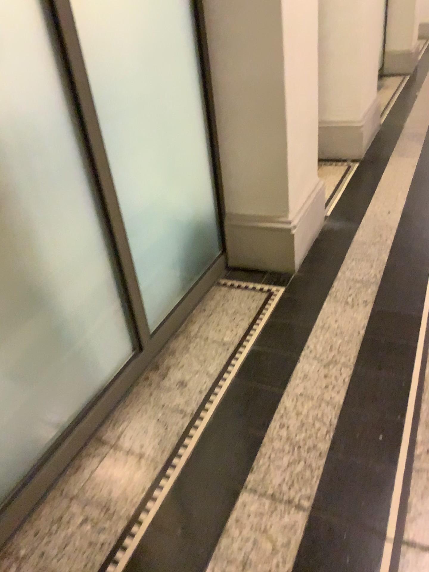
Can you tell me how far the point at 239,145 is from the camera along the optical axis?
216 cm

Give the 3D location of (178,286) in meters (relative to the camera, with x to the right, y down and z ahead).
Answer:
(-0.16, 0.03, 2.14)

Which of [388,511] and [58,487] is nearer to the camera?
[388,511]

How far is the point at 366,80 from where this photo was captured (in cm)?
371

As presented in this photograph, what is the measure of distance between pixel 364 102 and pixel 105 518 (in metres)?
3.49

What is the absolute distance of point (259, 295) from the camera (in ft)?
7.48

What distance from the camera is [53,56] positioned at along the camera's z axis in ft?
4.17

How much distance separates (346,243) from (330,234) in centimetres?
14

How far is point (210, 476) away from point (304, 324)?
32.7 inches

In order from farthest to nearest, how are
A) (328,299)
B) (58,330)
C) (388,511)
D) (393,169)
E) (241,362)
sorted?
(393,169) > (328,299) > (241,362) > (58,330) > (388,511)

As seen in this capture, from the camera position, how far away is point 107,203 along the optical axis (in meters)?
1.55

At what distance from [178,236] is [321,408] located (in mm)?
939

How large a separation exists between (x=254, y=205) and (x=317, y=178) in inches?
39.2

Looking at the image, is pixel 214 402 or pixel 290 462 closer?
pixel 290 462

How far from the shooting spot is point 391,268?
2.35m

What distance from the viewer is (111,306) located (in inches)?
65.9

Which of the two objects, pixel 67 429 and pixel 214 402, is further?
pixel 214 402

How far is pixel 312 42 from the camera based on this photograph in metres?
2.16

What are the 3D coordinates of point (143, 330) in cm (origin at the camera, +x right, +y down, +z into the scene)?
(-28, 20, 185)

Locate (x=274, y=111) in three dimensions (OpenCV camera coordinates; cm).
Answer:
(27, -73, 204)

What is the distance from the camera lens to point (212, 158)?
7.36 feet

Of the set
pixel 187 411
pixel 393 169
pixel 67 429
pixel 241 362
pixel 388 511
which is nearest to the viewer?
pixel 388 511

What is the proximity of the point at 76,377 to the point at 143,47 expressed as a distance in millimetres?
1156
